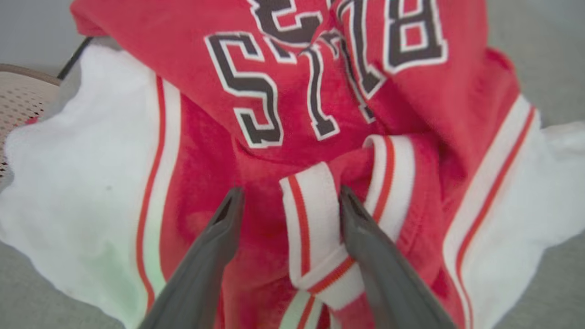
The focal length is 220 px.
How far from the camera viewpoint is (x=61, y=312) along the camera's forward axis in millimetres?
135

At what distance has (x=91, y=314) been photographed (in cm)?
13.6

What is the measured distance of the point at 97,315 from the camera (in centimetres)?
13.6
